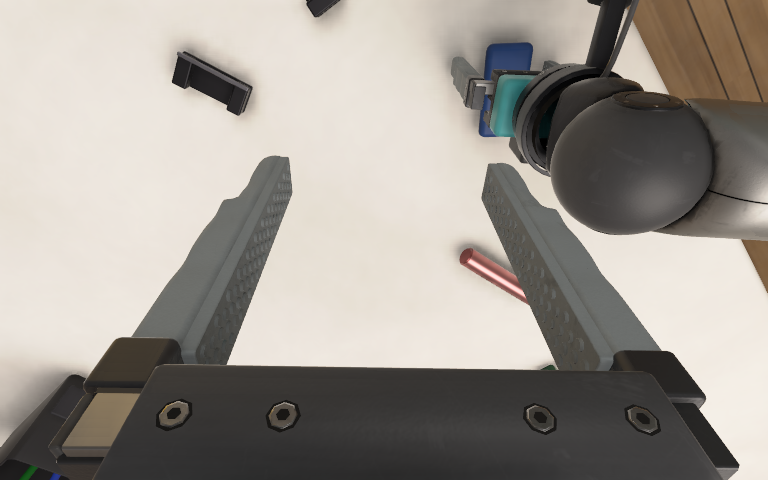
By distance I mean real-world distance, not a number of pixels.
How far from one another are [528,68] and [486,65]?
1.57 inches

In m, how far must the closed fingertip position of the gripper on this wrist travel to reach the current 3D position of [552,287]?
0.085

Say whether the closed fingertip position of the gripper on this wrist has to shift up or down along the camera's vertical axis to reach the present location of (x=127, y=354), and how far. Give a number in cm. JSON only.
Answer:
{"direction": "down", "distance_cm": 4.7}

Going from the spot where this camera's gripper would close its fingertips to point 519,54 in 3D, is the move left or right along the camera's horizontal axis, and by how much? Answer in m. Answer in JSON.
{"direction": "right", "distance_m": 0.125}

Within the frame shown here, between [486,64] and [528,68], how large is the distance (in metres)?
0.040

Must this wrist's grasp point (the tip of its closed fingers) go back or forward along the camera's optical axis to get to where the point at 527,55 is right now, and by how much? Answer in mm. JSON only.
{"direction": "forward", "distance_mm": 204}

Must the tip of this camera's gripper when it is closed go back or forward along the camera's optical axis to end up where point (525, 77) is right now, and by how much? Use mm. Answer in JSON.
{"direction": "forward", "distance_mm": 103}

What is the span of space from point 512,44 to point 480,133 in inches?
3.41

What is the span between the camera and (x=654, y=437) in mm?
56

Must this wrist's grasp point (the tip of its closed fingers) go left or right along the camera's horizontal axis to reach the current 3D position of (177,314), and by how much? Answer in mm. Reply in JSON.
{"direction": "left", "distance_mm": 46}

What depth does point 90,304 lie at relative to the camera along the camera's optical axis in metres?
0.572

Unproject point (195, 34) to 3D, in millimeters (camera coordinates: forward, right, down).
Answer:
(377, -180, -196)

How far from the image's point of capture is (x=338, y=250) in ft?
1.714

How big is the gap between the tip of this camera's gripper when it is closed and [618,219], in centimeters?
10.9

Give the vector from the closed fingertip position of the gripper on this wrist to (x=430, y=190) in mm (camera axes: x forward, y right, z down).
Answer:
(308, 54, -33)

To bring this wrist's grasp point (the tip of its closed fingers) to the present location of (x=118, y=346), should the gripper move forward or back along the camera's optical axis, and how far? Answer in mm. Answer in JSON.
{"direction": "back", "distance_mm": 92}

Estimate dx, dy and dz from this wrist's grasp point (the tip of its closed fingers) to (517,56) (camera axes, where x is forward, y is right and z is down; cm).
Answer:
(20.5, 12.4, -14.6)

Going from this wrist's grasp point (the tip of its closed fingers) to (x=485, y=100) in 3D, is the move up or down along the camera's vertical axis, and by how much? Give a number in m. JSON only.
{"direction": "up", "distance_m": 0.113}

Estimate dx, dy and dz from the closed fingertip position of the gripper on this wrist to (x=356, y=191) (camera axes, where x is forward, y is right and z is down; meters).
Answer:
(0.307, -0.035, -0.032)

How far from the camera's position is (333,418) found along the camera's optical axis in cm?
5.6
